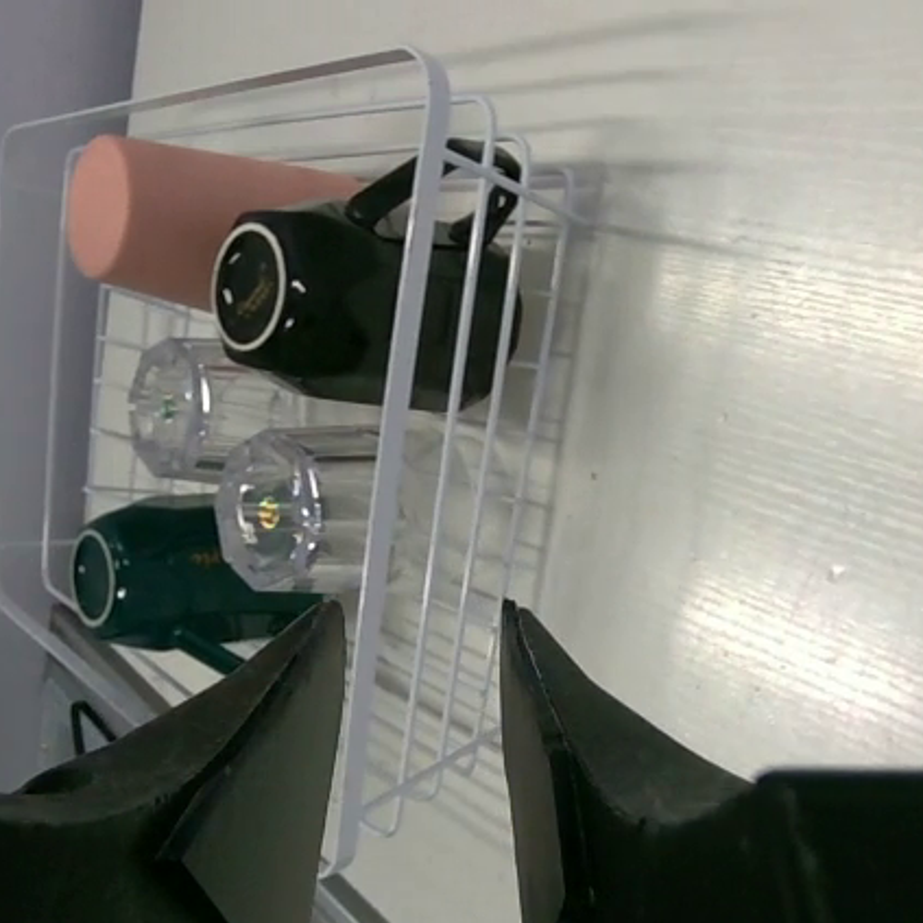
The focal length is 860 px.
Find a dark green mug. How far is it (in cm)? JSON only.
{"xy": [158, 588], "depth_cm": 40.2}
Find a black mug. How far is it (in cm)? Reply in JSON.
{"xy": [308, 273], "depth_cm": 30.7}
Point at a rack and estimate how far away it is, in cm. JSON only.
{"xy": [361, 114], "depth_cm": 47.1}
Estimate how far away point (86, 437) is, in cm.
75.3
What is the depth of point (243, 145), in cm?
55.4
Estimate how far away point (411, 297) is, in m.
0.29
